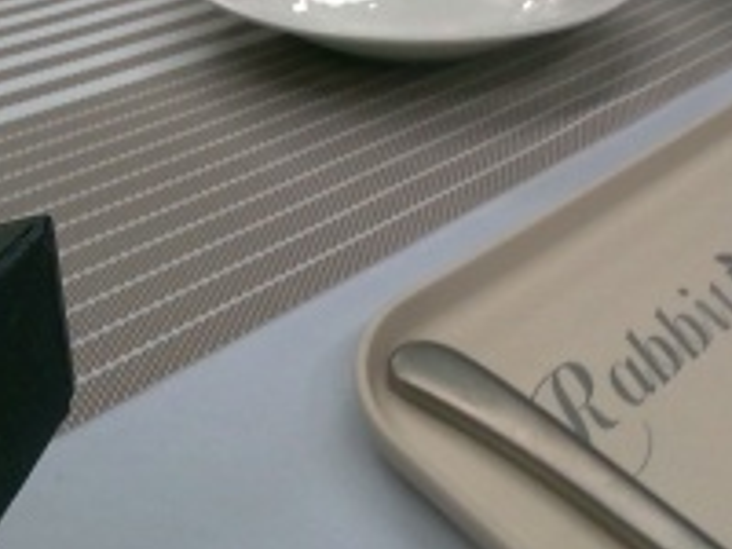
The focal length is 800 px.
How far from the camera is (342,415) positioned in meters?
0.193

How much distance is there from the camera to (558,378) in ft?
0.650

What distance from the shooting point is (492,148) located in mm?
287

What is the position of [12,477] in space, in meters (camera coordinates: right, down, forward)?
(-0.035, 0.020, 0.080)

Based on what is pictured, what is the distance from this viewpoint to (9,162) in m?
0.274

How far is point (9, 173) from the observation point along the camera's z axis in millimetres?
269

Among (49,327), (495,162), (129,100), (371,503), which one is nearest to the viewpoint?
(49,327)

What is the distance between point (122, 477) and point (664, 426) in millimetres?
125

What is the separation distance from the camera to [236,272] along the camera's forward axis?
23.2cm

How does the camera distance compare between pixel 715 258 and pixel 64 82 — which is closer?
pixel 715 258

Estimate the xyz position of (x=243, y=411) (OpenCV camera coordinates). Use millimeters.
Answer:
(-29, 33, 193)

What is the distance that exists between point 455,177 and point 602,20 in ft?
0.540

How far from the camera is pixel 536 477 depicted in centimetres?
17.4

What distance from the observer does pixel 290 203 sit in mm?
259

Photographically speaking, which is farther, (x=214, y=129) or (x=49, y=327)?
(x=214, y=129)

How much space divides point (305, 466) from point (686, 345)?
4.08 inches

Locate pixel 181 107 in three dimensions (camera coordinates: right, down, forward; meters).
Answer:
(-0.072, -0.065, 0.307)

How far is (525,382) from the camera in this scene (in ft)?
0.647

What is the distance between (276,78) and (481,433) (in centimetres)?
19.7

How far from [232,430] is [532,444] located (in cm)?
6.9

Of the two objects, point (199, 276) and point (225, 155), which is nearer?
point (199, 276)

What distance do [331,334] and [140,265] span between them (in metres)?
0.063

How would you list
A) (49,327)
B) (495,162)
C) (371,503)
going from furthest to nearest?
(495,162) → (371,503) → (49,327)
